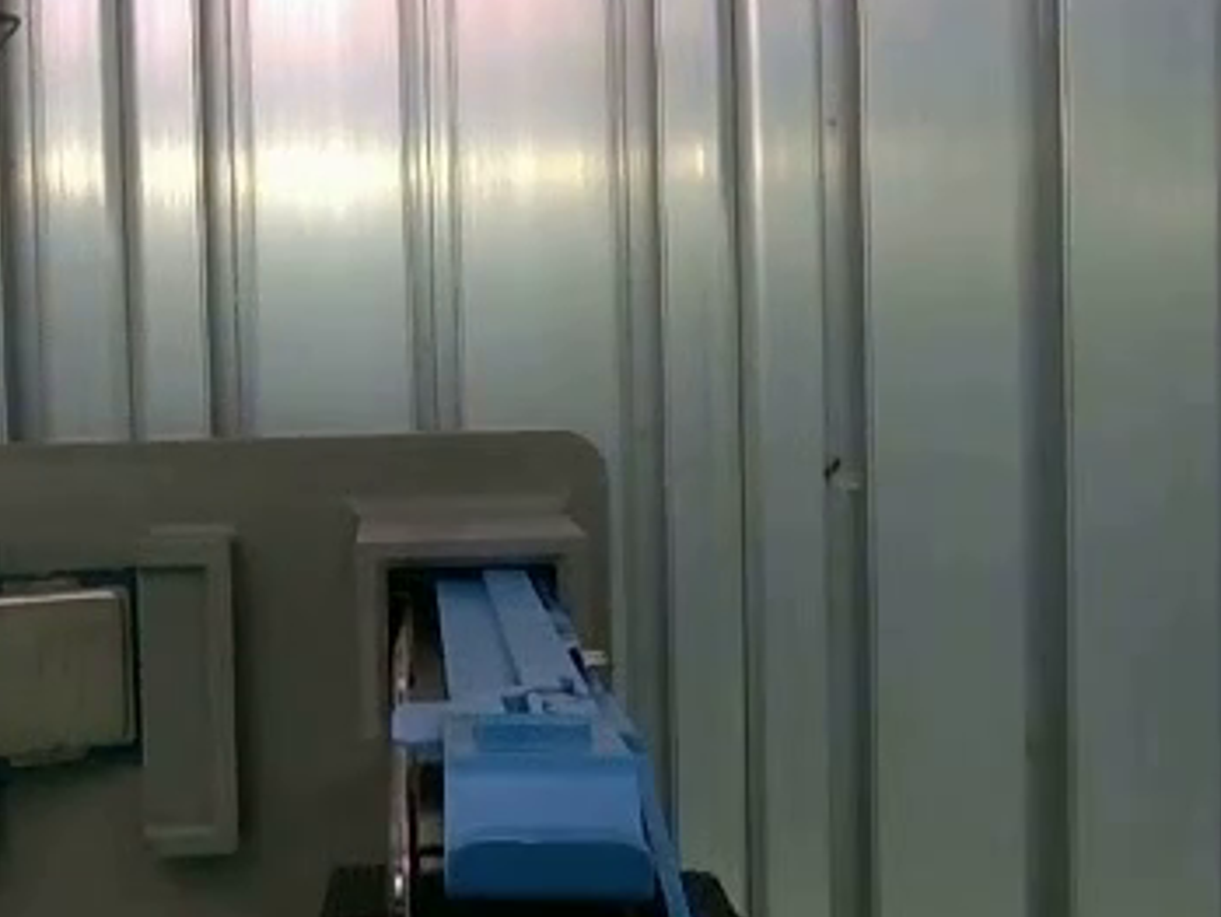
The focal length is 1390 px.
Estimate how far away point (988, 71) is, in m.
0.271
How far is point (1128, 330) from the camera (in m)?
0.273
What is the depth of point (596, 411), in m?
0.271
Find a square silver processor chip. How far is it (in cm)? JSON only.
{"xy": [36, 656], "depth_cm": 25.3}
